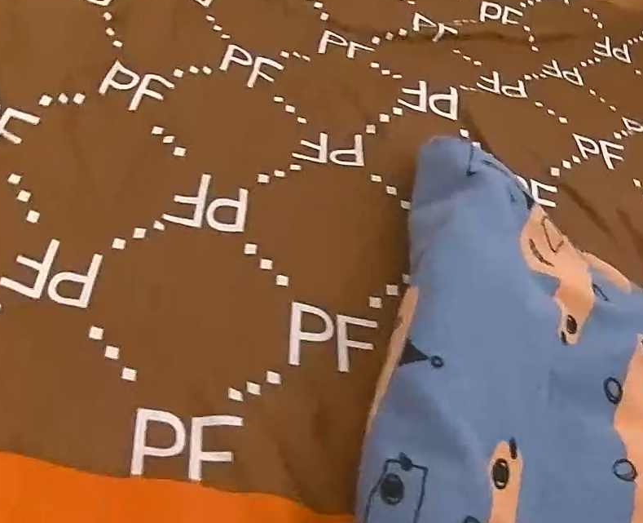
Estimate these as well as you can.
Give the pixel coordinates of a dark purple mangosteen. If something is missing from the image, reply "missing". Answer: missing
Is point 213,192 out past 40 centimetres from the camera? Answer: No
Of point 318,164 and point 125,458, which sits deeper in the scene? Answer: Point 318,164
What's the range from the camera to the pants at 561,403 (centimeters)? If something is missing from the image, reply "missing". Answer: 19.4 centimetres
